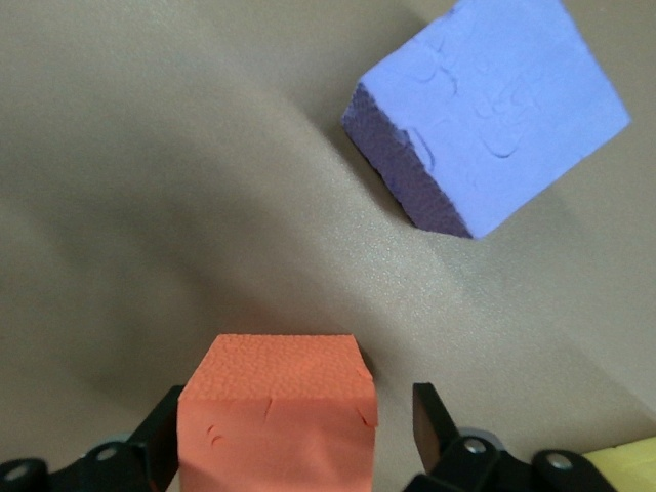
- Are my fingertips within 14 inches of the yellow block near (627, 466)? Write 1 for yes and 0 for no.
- 1
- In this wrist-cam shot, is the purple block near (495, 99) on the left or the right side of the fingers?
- right
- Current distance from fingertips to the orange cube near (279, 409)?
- 5.4 centimeters
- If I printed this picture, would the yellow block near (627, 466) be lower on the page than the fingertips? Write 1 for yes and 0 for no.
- 1
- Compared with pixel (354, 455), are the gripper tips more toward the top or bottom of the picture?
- top
